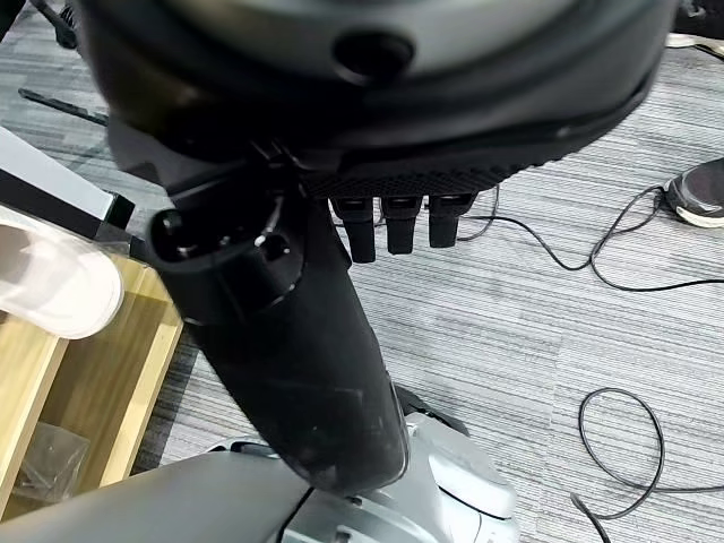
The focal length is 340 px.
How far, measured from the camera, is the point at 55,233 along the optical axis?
365mm

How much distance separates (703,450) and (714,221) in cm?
37.7

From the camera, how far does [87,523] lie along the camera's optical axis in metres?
0.093

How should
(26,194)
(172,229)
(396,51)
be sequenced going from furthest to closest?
(26,194) → (172,229) → (396,51)

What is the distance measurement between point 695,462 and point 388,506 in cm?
63.8

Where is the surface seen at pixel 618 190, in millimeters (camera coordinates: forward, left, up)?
(631, -476, 170)

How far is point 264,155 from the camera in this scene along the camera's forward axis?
0.184 feet

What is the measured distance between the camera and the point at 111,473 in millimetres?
521

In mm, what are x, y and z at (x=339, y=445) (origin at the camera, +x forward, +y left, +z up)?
(88, 5, -42)

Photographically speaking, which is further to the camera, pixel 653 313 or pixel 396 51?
pixel 653 313

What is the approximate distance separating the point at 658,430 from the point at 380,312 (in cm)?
47.3

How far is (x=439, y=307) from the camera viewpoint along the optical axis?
0.624 metres

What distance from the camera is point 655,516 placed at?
0.505 metres

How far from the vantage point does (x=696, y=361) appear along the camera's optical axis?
0.544 m

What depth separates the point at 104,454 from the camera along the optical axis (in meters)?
0.531

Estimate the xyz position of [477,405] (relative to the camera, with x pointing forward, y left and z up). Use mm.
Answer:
(576, -198, -206)

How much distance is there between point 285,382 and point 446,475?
0.215 metres

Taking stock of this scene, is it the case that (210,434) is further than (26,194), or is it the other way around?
(210,434)

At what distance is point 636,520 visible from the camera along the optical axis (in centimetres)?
50.8

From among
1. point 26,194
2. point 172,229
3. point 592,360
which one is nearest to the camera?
point 172,229

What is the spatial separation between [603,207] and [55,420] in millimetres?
1008

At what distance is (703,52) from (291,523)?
1045 mm
